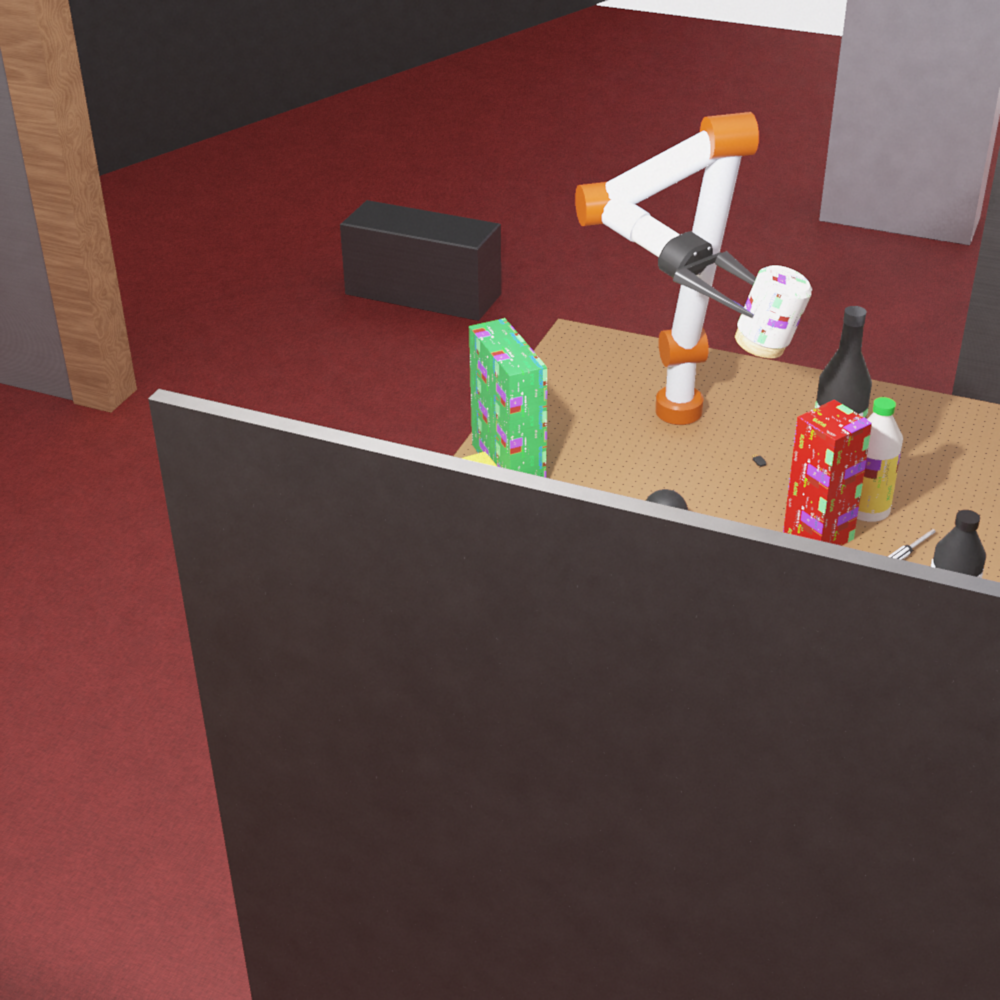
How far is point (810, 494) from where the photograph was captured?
2.167 metres

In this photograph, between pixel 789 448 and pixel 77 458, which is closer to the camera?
pixel 789 448

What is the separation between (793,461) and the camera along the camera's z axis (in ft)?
7.124

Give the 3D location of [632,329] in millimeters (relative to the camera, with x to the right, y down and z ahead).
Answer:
(370, -477, 4317)

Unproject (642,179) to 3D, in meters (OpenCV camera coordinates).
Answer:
(0.197, -0.442, 2.132)

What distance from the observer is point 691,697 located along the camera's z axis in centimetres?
152.1

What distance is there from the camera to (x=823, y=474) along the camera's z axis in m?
2.128

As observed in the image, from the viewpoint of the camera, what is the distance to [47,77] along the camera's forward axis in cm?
346.4

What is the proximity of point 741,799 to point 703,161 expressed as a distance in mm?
935

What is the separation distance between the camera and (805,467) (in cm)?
215.4

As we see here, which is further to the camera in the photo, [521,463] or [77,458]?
[77,458]

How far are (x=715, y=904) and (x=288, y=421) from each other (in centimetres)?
69.7

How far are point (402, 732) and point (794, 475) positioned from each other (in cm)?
75.6

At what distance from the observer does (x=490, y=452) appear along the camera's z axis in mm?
2364

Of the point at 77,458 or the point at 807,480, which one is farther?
the point at 77,458

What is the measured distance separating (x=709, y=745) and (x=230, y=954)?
1380 mm

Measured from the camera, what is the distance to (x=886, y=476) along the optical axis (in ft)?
7.302
